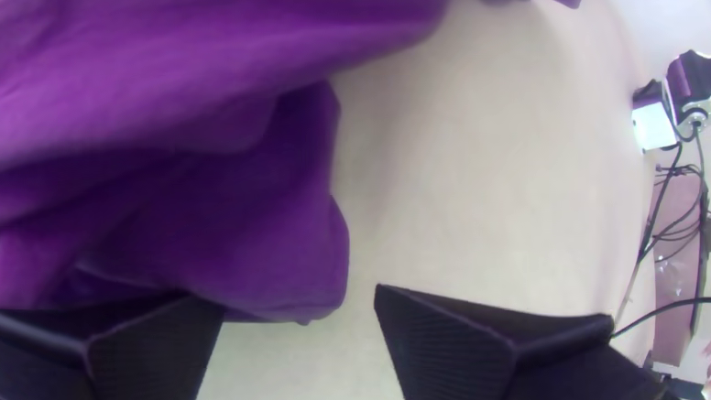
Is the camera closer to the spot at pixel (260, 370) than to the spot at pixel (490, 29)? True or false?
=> true
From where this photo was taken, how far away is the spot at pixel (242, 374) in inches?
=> 4.3 in
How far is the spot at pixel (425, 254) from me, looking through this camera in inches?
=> 5.6 in
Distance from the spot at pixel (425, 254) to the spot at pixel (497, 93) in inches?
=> 4.1 in
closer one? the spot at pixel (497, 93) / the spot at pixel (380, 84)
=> the spot at pixel (380, 84)
